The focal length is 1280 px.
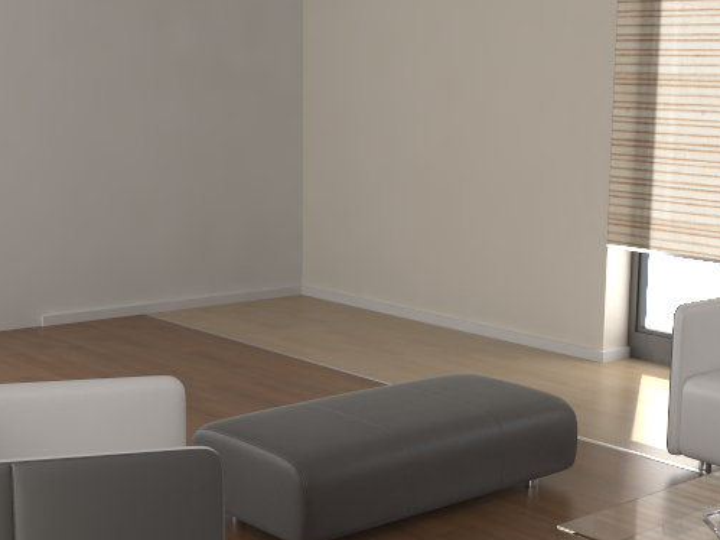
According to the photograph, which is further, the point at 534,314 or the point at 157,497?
the point at 534,314

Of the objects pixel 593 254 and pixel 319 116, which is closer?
pixel 593 254

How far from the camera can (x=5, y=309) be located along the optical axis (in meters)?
7.58

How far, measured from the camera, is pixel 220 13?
8.24 meters

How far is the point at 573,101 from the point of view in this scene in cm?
688

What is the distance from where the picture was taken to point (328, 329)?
7.68 meters

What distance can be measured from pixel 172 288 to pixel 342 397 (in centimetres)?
376

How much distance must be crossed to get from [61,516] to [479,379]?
2380mm

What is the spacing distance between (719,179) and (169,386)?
3.49 m

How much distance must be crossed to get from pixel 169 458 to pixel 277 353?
409 cm

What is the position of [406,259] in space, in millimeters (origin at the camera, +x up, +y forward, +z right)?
(67, 8056, 293)

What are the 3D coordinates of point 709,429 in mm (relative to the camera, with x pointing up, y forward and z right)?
(-611, 4796, 1336)

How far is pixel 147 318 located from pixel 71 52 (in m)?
1.64

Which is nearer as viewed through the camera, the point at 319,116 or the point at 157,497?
the point at 157,497

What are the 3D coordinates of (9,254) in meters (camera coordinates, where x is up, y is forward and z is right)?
(0.08, 7.56, -2.00)

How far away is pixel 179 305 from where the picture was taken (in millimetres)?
8294

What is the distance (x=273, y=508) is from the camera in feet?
13.4

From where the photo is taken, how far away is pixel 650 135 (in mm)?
6472

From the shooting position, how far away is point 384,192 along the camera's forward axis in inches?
321

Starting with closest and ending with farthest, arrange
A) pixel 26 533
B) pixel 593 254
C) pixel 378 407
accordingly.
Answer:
1. pixel 26 533
2. pixel 378 407
3. pixel 593 254

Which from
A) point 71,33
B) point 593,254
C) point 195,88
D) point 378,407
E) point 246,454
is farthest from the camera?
point 195,88

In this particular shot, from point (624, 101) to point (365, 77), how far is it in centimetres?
213

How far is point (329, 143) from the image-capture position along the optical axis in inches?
337
